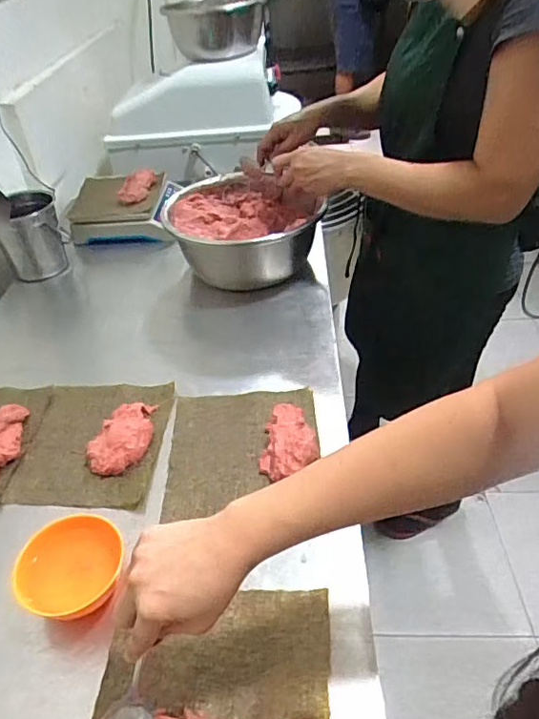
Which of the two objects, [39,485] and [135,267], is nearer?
[39,485]

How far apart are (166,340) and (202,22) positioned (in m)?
0.927

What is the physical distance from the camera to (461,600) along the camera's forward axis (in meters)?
1.292

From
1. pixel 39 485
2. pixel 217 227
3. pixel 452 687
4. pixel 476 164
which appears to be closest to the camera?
pixel 39 485

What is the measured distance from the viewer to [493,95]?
679 mm

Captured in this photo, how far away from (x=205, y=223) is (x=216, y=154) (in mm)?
655

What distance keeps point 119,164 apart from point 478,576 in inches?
56.60

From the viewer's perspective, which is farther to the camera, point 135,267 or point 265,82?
point 265,82

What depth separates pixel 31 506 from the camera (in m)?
0.612

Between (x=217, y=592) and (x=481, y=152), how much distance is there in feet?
2.152

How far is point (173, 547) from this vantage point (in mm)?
390

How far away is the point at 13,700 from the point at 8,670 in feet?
0.093

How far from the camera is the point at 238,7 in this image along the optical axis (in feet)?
4.135

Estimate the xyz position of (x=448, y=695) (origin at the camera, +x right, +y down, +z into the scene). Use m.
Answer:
(0.383, 0.722, 1.156)

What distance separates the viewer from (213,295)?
0.945 m

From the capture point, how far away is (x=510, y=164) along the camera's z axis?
74.5cm

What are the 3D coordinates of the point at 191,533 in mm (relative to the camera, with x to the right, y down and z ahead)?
(-59, 130, 396)

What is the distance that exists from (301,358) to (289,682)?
17.43 inches

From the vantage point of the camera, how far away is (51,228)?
989 millimetres

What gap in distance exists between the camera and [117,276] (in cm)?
107.0

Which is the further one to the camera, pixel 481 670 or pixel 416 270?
pixel 481 670

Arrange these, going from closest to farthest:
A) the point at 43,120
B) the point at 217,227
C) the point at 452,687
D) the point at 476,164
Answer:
the point at 476,164 < the point at 217,227 < the point at 452,687 < the point at 43,120

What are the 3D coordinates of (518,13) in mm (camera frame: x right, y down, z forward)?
(277, -387, 616)
